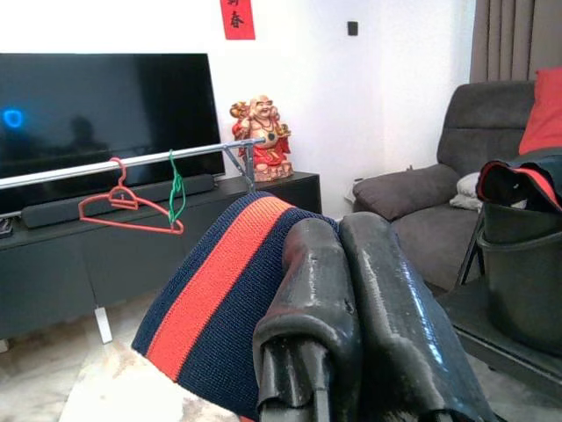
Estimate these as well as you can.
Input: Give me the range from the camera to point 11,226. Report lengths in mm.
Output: Point 11,226 sits about 1203 millimetres away.
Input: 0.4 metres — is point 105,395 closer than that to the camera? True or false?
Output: false
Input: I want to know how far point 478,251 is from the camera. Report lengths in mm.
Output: Roughly 951 millimetres from the viewpoint.
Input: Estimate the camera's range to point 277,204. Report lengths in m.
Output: The camera is 0.110 metres from point 277,204.
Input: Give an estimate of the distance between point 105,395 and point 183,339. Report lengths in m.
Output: About 1.257 metres, straight-line.
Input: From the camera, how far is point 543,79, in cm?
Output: Close to 118.0 centimetres.
